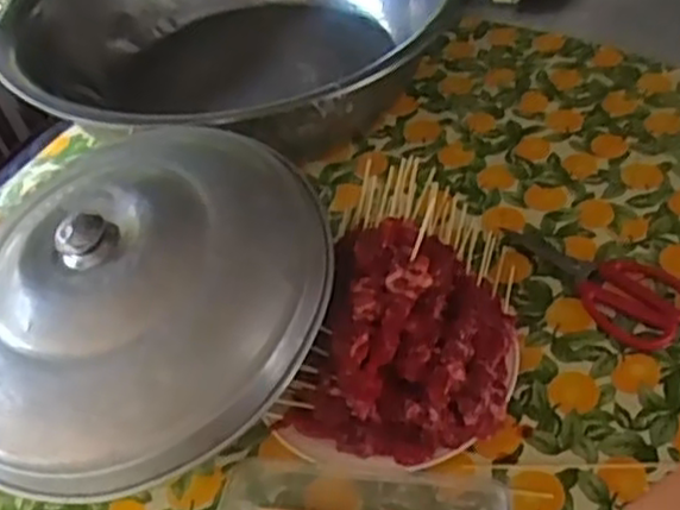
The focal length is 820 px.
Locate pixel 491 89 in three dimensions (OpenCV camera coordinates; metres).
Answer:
(0.214, -0.234, 1.131)

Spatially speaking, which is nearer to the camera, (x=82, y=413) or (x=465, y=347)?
(x=82, y=413)

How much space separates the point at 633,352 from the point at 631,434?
0.094 meters

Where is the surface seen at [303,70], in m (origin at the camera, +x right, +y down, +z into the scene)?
(-0.053, -0.276, 1.222)

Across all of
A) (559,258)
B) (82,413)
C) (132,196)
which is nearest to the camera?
(82,413)

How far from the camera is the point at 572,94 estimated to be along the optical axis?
111.6cm

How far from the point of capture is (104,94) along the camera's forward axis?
47.22 inches

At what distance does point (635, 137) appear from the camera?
1031 millimetres

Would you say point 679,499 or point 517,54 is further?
point 517,54

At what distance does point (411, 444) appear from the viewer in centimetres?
71.2

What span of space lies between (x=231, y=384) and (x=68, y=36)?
0.701 metres

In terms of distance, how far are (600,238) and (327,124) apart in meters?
0.333

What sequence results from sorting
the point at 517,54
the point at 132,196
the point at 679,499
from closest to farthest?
the point at 679,499 → the point at 132,196 → the point at 517,54

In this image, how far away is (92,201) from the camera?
72.7cm

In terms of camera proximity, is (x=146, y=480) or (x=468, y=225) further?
(x=468, y=225)

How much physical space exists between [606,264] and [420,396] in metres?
0.283

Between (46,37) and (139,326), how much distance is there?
615mm

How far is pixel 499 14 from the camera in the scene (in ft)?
9.031

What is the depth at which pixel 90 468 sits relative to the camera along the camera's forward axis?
648 mm

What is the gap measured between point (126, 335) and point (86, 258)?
84 millimetres

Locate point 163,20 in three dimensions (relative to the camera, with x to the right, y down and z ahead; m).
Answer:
(-0.273, -0.366, 1.289)

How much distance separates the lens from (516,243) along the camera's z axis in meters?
0.901

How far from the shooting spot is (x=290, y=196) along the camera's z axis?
29.19 inches
